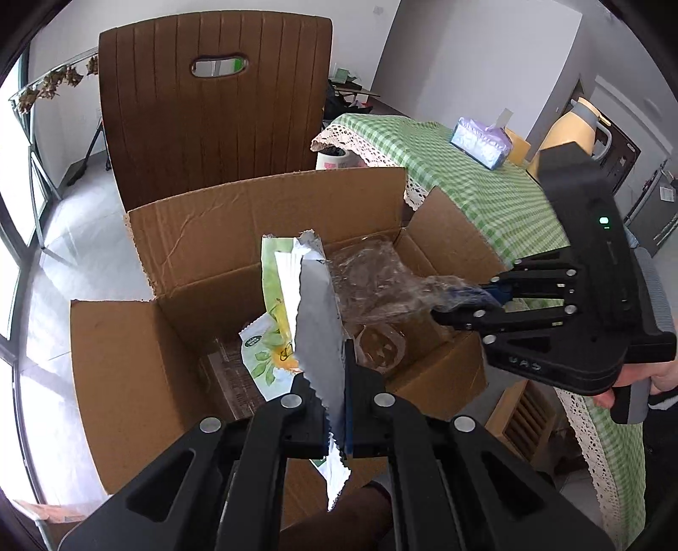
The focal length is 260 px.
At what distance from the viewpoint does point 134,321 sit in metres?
0.166

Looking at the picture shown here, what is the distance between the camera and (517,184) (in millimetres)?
394

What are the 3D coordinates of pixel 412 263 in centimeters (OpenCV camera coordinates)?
(9.9, -2.7, 32.6)

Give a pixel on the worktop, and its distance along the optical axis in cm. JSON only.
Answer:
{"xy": [487, 190], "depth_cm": 30.6}

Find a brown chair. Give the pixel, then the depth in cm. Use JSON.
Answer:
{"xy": [211, 106], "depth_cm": 30.1}

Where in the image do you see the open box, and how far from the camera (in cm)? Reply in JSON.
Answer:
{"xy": [211, 237], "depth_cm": 20.6}

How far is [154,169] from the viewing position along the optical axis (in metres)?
0.303

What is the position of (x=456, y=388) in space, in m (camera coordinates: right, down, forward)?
(0.129, 0.111, 0.243)

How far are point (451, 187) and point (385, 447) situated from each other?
0.911ft

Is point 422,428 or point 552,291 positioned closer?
point 422,428

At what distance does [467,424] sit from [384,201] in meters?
0.269

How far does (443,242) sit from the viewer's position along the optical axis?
0.277 metres

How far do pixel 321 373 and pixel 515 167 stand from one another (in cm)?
70.2

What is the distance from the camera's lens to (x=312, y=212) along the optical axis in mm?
249

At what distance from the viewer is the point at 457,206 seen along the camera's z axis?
0.826 ft

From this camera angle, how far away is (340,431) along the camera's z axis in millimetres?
77

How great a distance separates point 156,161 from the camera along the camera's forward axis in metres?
0.297

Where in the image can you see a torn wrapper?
[315,321]

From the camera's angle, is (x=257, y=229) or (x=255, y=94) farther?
(x=255, y=94)

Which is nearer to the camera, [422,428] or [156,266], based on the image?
[422,428]

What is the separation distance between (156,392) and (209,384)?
102 millimetres
